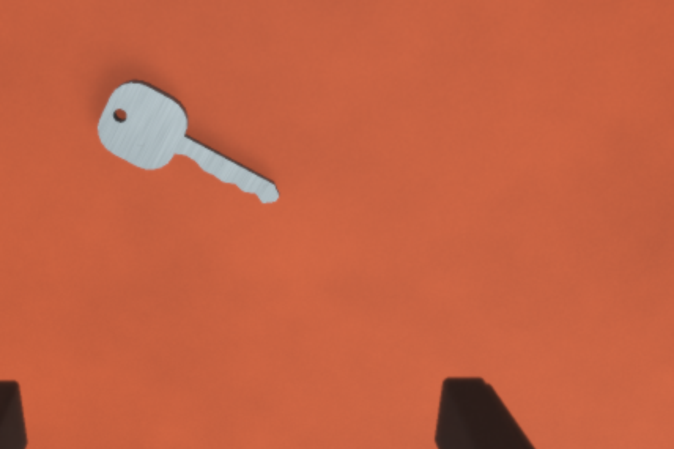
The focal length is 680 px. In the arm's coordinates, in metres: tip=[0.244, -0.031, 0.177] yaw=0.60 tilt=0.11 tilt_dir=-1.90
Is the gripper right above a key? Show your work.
Key: at (167, 137)
Going straight down, the gripper lands at: (264, 150)
Offset right in the picture ≈ -0.027 m
Offset up in the picture ≈ 0.004 m
Picture right, in the arm's axes = (cos(yaw), sin(yaw)) = (cos(0.60), sin(0.60)) = (0.825, 0.565)
Picture up, in the arm's axes = (-sin(yaw), cos(yaw)) = (-0.565, 0.825)
Move = offset right * picture right + offset up * picture up = -0.027 * (0.825, 0.565) + 0.004 * (-0.565, 0.825) = (-0.025, -0.012) m
Goal = tip + move = (0.244, -0.031) + (-0.025, -0.012) = (0.219, -0.043) m
Distance to move = sqrt((-0.025)^2 + (-0.012)^2) = 0.028 m
Lined up (within 0.02 m)? 0.028 >= 0.02, so no
